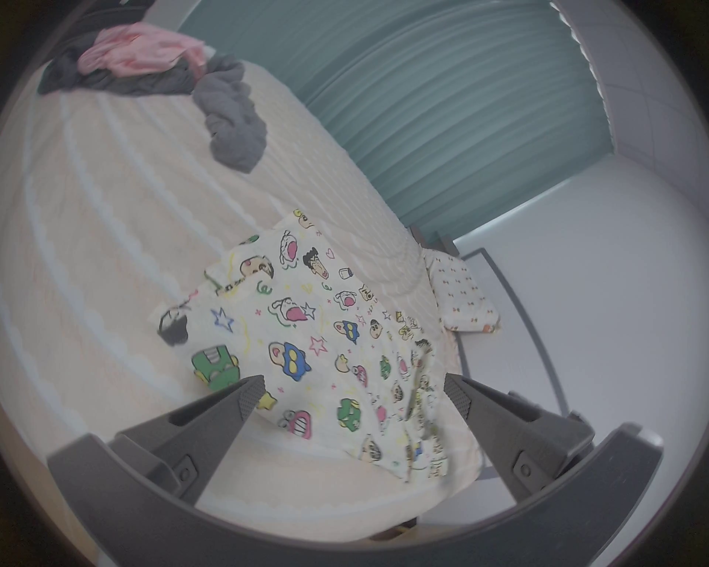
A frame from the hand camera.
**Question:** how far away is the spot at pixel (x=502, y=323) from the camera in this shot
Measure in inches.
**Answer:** In this image, the depth of the spot at pixel (x=502, y=323) is roughly 38.1 inches.

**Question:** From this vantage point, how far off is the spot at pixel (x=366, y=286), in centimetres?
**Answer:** The range from the camera to the spot at pixel (x=366, y=286) is 44.7 centimetres.

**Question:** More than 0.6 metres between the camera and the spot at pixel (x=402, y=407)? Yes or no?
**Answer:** No

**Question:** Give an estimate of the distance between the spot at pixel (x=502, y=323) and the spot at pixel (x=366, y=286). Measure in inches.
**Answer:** The actual distance between the spot at pixel (x=502, y=323) and the spot at pixel (x=366, y=286) is close to 41.1 inches.

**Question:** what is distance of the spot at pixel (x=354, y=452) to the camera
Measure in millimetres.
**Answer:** From the viewpoint of this photo, the spot at pixel (x=354, y=452) is 204 millimetres away.

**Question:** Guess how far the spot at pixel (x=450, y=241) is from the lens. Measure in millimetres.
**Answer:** The camera sees the spot at pixel (x=450, y=241) at a depth of 1669 millimetres.

